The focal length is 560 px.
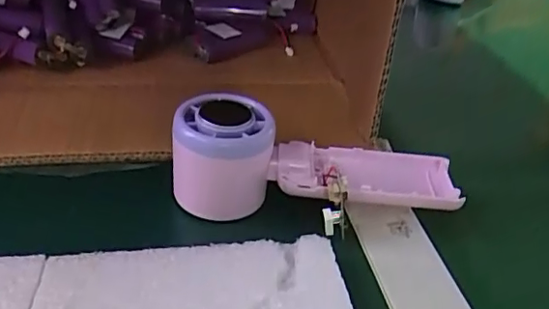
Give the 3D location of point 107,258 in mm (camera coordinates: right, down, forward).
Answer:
(-82, 51, 277)

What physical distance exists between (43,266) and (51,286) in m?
0.016

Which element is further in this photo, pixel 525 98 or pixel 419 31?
pixel 525 98

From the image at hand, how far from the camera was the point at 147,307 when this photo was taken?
25.0 centimetres

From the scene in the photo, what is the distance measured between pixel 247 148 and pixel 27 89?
214 mm

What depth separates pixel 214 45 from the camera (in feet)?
1.638

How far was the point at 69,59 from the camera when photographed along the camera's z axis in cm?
43.9

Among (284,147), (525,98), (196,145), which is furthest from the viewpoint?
(525,98)

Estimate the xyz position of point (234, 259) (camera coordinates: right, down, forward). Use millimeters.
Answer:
(-20, 53, 281)

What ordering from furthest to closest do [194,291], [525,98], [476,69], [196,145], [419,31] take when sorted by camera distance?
[525,98] → [476,69] → [419,31] → [196,145] → [194,291]

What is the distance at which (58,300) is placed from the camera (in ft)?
0.815

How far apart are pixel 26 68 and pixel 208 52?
147 millimetres

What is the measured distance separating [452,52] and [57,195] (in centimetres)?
63.9

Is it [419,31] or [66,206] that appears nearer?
[66,206]

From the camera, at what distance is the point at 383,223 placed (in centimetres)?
33.3

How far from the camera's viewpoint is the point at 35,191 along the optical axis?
34.8cm

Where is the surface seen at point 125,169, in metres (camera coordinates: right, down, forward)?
(-0.093, 0.009, 0.351)

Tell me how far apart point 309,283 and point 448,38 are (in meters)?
0.611

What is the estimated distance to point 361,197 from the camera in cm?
32.0

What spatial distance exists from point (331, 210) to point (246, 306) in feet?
0.254

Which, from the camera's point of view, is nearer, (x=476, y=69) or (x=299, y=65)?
(x=299, y=65)

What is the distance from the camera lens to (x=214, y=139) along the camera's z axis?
0.294 meters

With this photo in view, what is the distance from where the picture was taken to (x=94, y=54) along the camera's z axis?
468 millimetres
